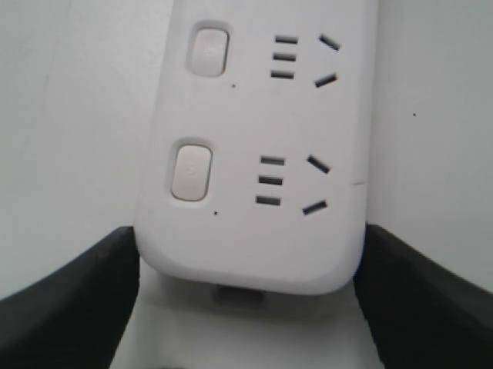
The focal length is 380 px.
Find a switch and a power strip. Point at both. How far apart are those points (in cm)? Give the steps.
Switch: pixel (192, 168), depth ≈ 11.2 cm
Power strip: pixel (252, 200), depth ≈ 10.9 cm
Gap across the image ≈ 2.0 cm
Depth gap = 11.2 - 10.9 = 0.3 cm
Straight-line distance = √(gap across the image² + depth gap²) = √(2.0² + 0.3²) = 2.0 cm
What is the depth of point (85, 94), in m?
0.160
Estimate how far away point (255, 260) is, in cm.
10.6
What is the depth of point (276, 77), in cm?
11.9
